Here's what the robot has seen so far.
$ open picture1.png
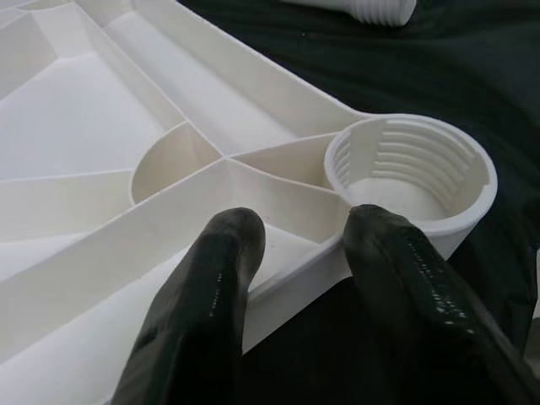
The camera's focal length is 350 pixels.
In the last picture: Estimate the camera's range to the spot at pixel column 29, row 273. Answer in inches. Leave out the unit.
4.3
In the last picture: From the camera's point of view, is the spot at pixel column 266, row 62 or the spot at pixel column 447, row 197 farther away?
spot at pixel column 266, row 62
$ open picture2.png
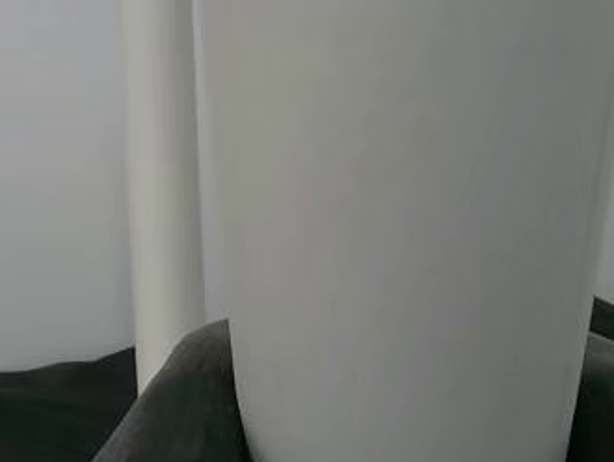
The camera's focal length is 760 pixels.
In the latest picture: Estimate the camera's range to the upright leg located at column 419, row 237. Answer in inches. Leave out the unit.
2.2
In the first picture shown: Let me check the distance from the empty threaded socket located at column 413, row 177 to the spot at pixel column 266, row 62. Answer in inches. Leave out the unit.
3.4
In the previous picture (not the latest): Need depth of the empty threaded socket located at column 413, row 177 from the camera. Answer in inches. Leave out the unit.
5.2
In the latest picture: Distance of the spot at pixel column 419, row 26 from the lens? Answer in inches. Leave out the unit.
2.2
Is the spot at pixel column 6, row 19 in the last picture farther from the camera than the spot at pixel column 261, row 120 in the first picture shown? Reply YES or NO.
YES
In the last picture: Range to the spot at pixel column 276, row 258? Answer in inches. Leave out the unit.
2.4
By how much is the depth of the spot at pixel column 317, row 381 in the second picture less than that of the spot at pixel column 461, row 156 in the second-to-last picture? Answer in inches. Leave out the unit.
2.1
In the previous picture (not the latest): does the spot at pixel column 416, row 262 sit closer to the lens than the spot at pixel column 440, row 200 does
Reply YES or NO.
YES
